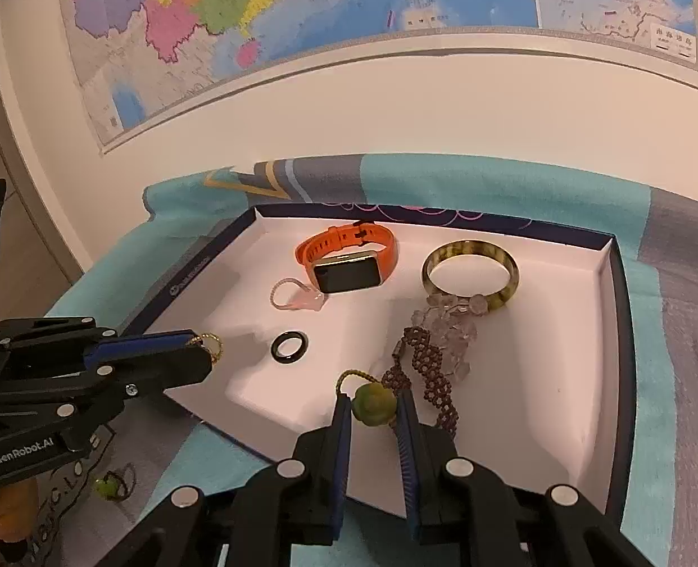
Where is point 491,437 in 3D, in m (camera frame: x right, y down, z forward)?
(0.063, 0.068, 0.132)

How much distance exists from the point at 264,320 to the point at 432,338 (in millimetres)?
116

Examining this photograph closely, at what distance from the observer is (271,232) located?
0.318m

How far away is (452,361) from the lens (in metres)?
0.156

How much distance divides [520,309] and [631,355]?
77 mm

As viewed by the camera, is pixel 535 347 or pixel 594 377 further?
pixel 535 347

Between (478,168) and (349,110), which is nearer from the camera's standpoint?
(478,168)

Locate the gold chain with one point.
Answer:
(211, 345)

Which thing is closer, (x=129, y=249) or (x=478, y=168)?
(x=478, y=168)

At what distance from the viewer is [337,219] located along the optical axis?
0.275 meters

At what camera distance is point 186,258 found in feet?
1.095

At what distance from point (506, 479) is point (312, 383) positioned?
11.0cm

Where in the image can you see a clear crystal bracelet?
[448,324]

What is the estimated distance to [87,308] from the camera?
0.329 metres

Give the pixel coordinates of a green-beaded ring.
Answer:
[114,484]

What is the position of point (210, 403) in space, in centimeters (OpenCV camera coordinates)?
(-8.4, 6.9, 18.5)

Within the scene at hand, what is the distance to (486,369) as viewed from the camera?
15.9 cm

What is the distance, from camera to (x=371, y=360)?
182 mm

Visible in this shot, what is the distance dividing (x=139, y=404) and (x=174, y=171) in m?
0.413

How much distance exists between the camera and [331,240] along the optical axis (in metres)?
0.263
